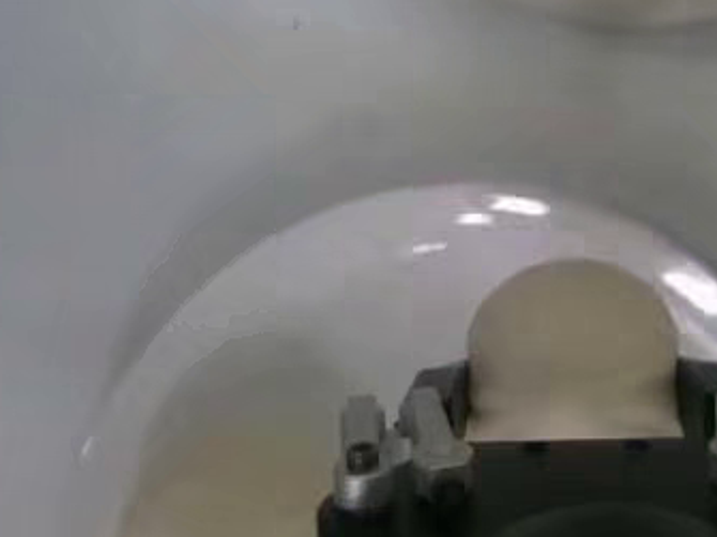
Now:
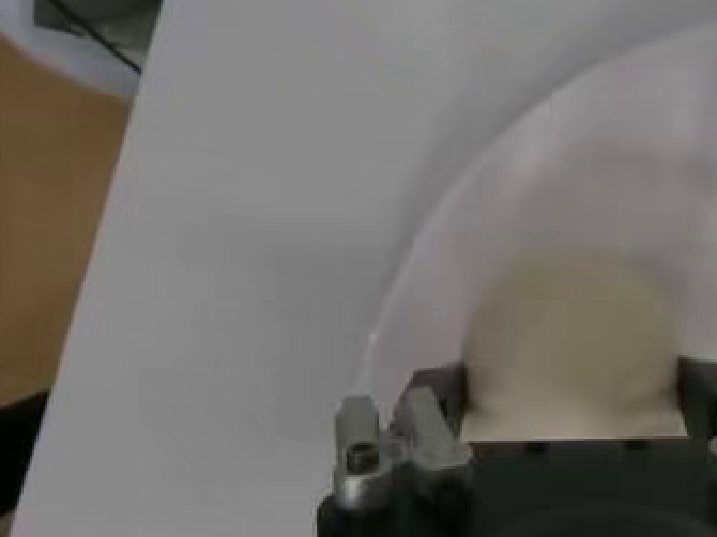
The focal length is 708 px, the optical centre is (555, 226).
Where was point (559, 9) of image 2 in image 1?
[232, 196]
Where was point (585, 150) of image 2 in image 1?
[249, 321]
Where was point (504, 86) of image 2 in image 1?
[188, 267]
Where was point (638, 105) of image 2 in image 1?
[290, 278]
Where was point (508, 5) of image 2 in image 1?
[186, 197]
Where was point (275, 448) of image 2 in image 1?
out of view
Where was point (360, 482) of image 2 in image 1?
on the gripper
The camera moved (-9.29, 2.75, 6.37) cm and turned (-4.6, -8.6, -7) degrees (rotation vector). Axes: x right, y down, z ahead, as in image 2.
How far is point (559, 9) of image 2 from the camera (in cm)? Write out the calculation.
In image 1: (232, 196)
Lens distortion: small
With the camera's turn undone = (232, 196) rotated by (4.6, 8.6, 7) degrees = (360, 111)
Disparity in x = 360 - 559 = -199 px
Pixels from centre = 360 - 555 = -195 px
Depth = (focal length * move right - pixels from centre * move ahead) / disparity = (708 * (-9.29) - (-195) * 6.37) / (-199) = (-6577.32 - (-1242.15)) / (-199) = -5335.17 / (-199) = 26.8 cm
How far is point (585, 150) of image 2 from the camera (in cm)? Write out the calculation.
In image 1: (249, 321)
Lens distortion: small
With the camera's turn undone = (249, 321) rotated by (4.6, 8.6, 7) degrees = (364, 231)
Disparity in x = 364 - 585 = -221 px
Pixels from centre = 364 - 555 = -191 px
Depth = (focal length * move right - pixels from centre * move ahead) / disparity = (708 * (-9.29) - (-191) * 6.37) / (-221) = (-6577.32 - (-1216.67)) / (-221) = -5360.65 / (-221) = 24.3 cm
